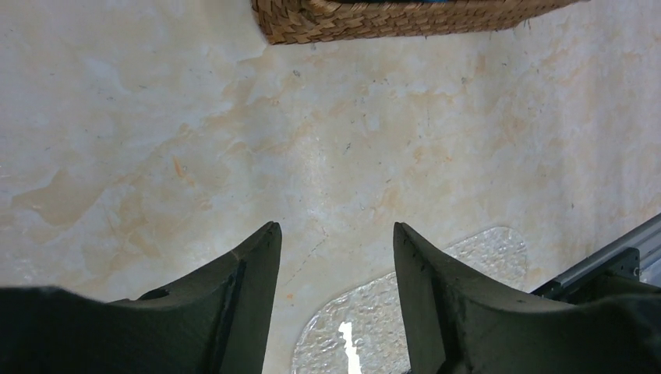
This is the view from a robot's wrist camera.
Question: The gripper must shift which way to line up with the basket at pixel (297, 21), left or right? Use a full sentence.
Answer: To grasp the basket, the jaws have to slide left.

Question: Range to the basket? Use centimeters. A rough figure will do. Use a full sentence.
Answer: The basket sits 20 cm from the camera.

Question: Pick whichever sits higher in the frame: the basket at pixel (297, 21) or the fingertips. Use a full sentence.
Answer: The basket at pixel (297, 21) is higher in the frame.

